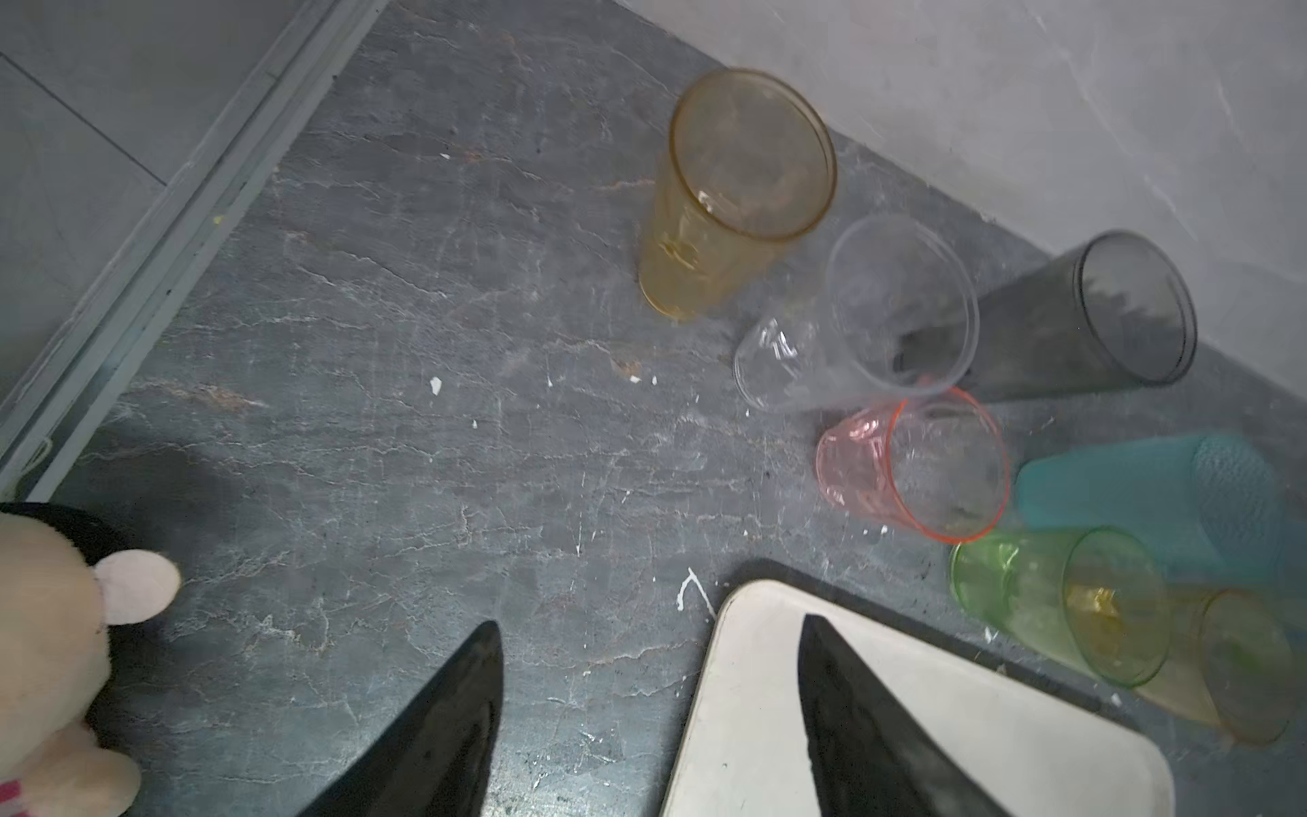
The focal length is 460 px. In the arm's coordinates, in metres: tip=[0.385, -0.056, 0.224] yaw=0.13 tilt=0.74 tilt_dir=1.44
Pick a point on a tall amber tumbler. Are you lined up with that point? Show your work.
Tall amber tumbler: pixel (705, 236)
Going straight down, the gripper lands at: (576, 557)
Offset right in the image ≈ 0.046 m
Offset up in the image ≈ 0.146 m
Image right, in the arm's axes = (cos(yaw), sin(yaw)) = (cos(0.13), sin(0.13)) = (0.992, 0.130)
Image up, in the arm's axes = (-sin(yaw), cos(yaw)) = (-0.130, 0.992)
Move = offset right × image right + offset up × image up = 0.046 × (0.992, 0.130) + 0.146 × (-0.130, 0.992) = (0.027, 0.151) m
Goal = tip + move = (0.385, -0.056) + (0.027, 0.151) = (0.412, 0.095) m
Distance to move = √(0.027² + 0.151²) = 0.153 m
Lined up (within 0.02 m)? 0.153 ≥ 0.02, so no
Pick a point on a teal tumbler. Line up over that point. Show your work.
Teal tumbler: pixel (1191, 495)
Going straight down, the gripper lands at: (576, 557)
Offset right in the image ≈ 0.342 m
Offset up in the image ≈ 0.034 m
Image right, in the arm's axes = (cos(yaw), sin(yaw)) = (cos(0.13), sin(0.13)) = (0.992, 0.130)
Image up, in the arm's axes = (-sin(yaw), cos(yaw)) = (-0.130, 0.992)
Move = offset right × image right + offset up × image up = 0.342 × (0.992, 0.130) + 0.034 × (-0.130, 0.992) = (0.335, 0.078) m
Goal = tip + move = (0.385, -0.056) + (0.335, 0.078) = (0.720, 0.022) m
Distance to move = √(0.335² + 0.078²) = 0.344 m
Lined up before the move (within 0.02 m)? 0.344 ≥ 0.02, so no
